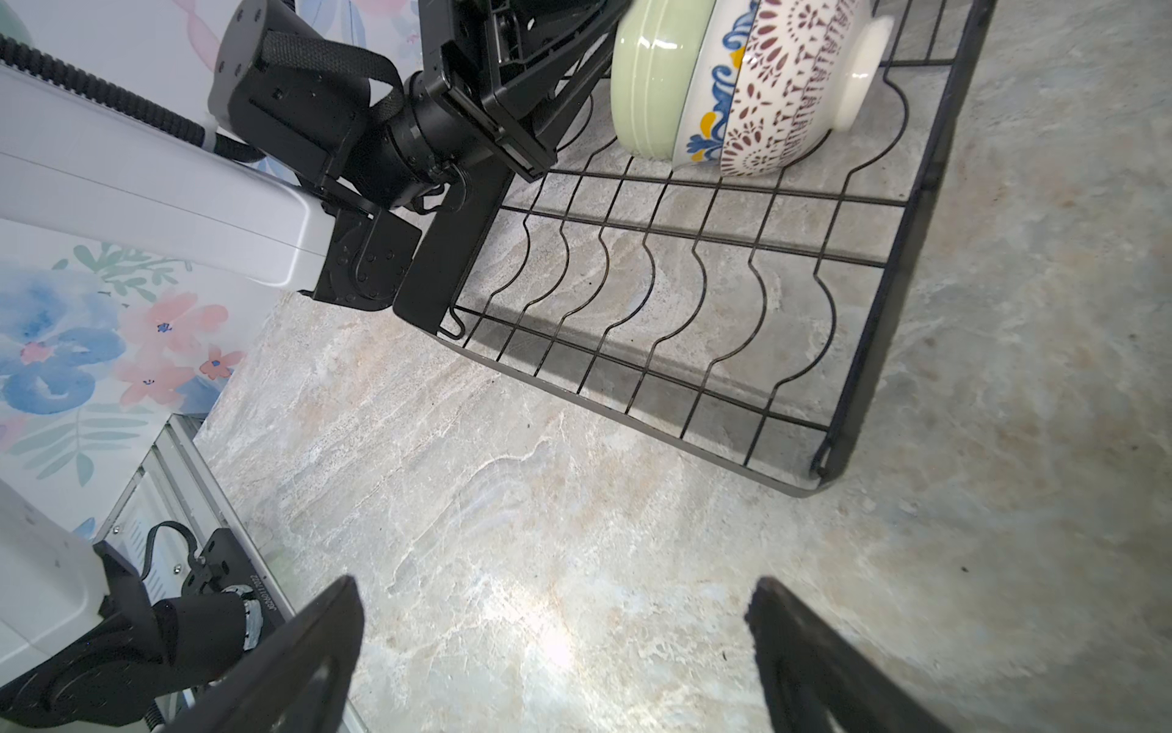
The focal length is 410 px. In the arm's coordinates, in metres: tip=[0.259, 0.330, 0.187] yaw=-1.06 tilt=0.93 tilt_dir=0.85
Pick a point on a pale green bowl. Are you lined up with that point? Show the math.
Pale green bowl: pixel (653, 70)
Spot straight below the gripper: (681, 571)
Error right in the picture ≈ 0.029 m, after correcting for the viewing angle (in raw pixels, the point is left of the landing spot)
Error up in the picture ≈ 0.227 m
Picture right, in the arm's axes = (cos(yaw), sin(yaw)) = (cos(-1.06), sin(-1.06)) = (0.489, -0.872)
Picture up, in the arm's axes = (-sin(yaw), cos(yaw)) = (0.872, 0.489)
Move = error right · picture right + error up · picture up = 0.029 · (0.489, -0.872) + 0.227 · (0.872, 0.489) = (0.212, 0.086) m
Target = tip + move = (0.259, 0.330) + (0.212, 0.086) = (0.471, 0.416) m
Distance to move = √(0.212² + 0.086²) = 0.229 m
Lined up (within 0.02 m)? 0.229 ≥ 0.02, so no
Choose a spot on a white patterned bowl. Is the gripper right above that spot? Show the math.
White patterned bowl: pixel (780, 83)
Spot straight below the gripper: (681, 571)
Error right in the picture ≈ 0.086 m
Error up in the picture ≈ 0.209 m
Picture right, in the arm's axes = (cos(yaw), sin(yaw)) = (cos(-1.06), sin(-1.06)) = (0.489, -0.872)
Picture up, in the arm's axes = (-sin(yaw), cos(yaw)) = (0.872, 0.489)
Move = error right · picture right + error up · picture up = 0.086 · (0.489, -0.872) + 0.209 · (0.872, 0.489) = (0.224, 0.027) m
Target = tip + move = (0.259, 0.330) + (0.224, 0.027) = (0.483, 0.357) m
Distance to move = √(0.224² + 0.027²) = 0.226 m
Lined up (within 0.02 m)? 0.226 ≥ 0.02, so no
